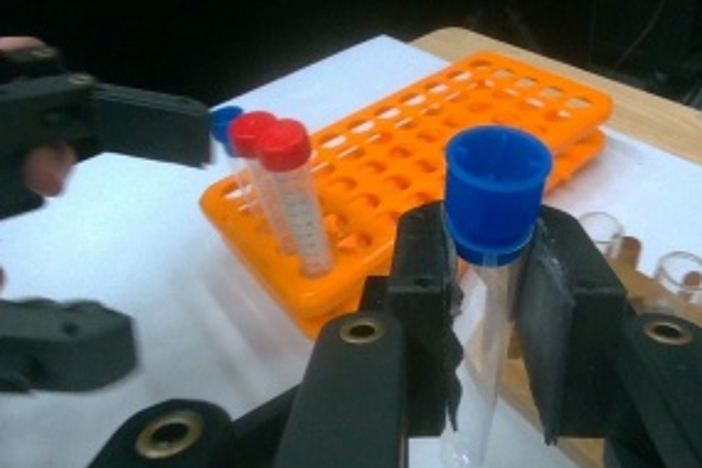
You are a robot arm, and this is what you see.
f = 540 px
Seen from the camera, the red cap @ 284,144 lies at a depth of 201 mm.
From the image, the width of the red cap @ 284,144 is estimated at 21 mm.
The distance of the red cap @ 284,144 from the blue-capped tube @ 498,158 is about 145 mm.
In the comparison between the blue-capped tube @ 498,158 and the orange rack, the closer to the camera is the blue-capped tube.
